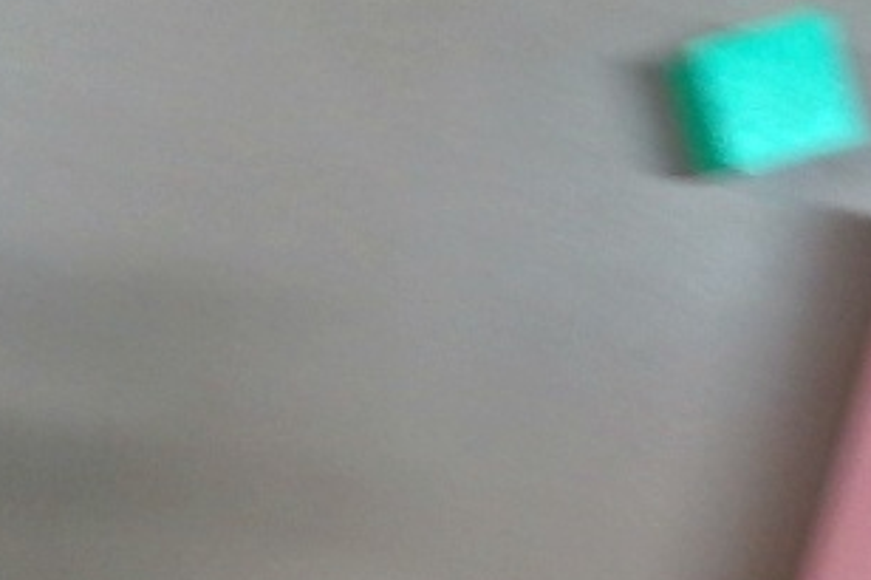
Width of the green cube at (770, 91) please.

0.065 meters

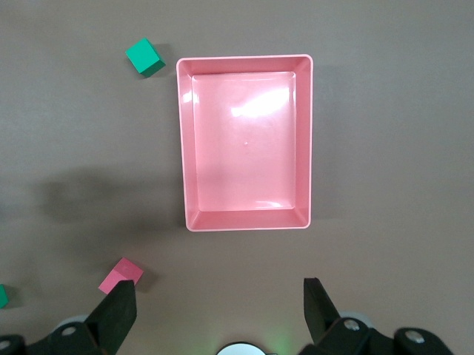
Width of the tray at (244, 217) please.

0.246 meters

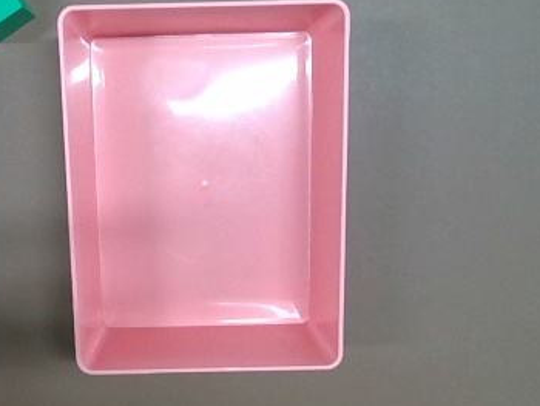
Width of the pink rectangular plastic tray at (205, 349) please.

0.246 meters

